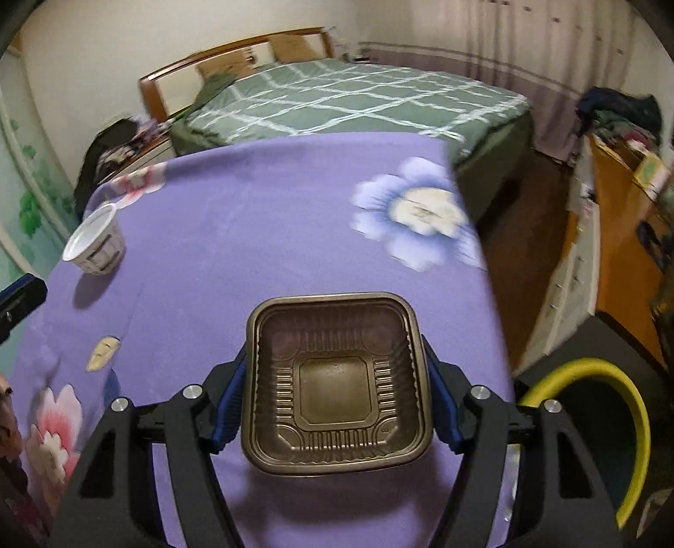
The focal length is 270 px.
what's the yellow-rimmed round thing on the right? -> it looks like a dark open bin or bucket with a yellow rim.
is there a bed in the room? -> yes, at the back
Find the distance between the purple flowered tablecloth @ column 260, row 215 and the camera. Round it. -> ~25 cm
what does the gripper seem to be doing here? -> picking up or placing a plastic tray
Is it the spot at pixel column 175, row 121 or the brown square plastic tray @ column 335, row 384 that's farther from the camera? -> The spot at pixel column 175, row 121
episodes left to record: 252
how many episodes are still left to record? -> there are 252 episodes left to record.
Say whether the spot at pixel column 304, row 402 sits closer to the lens than the spot at pixel column 468, row 358 does. Reply YES or NO. -> YES
